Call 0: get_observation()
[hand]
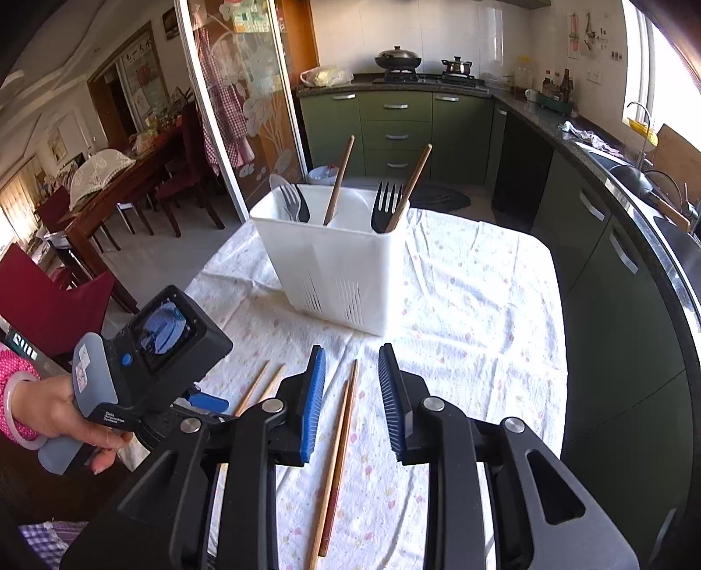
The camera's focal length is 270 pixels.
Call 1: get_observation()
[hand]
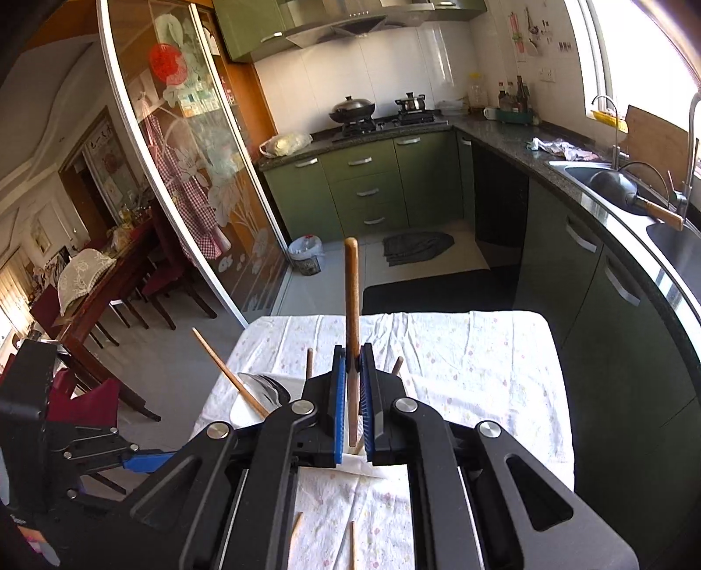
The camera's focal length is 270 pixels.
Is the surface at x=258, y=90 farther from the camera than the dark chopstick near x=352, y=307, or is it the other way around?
Probably the surface at x=258, y=90.
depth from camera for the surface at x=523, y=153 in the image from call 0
91.4 centimeters or so.
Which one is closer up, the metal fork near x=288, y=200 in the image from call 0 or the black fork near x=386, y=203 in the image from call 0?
Going with the black fork.
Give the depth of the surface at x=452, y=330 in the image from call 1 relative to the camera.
Somewhere near 41.5 centimeters.
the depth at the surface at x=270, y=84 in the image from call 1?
About 162.0 centimeters from the camera.
